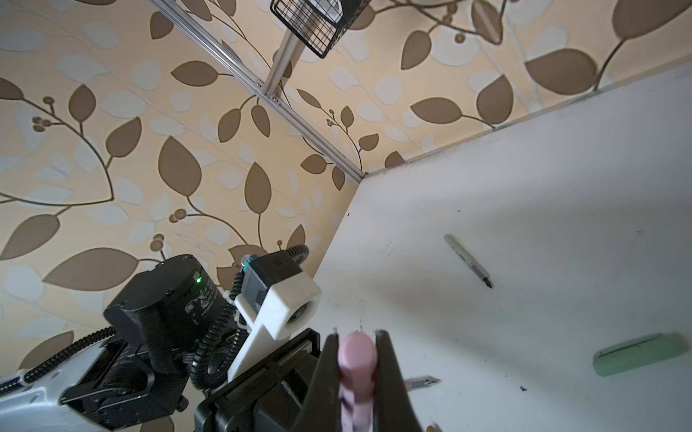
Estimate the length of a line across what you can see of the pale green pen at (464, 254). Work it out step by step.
True size: about 11.4 cm
Edge pixels: (445, 234), (493, 286)
Apparent size = sqrt((493 - 445)^2 + (286 - 234)^2) = 71 px
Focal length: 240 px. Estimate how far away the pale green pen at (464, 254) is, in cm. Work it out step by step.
Distance from the camera = focal length * true size / apparent size = 240 * 11.4 / 71 = 38.5 cm
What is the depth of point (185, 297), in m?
0.21
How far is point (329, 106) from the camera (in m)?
0.71
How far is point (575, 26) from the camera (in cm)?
33.6
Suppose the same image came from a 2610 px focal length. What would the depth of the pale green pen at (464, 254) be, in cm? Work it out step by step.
Distance from the camera = focal length * true size / apparent size = 2610 * 11.4 / 71 = 419.1 cm
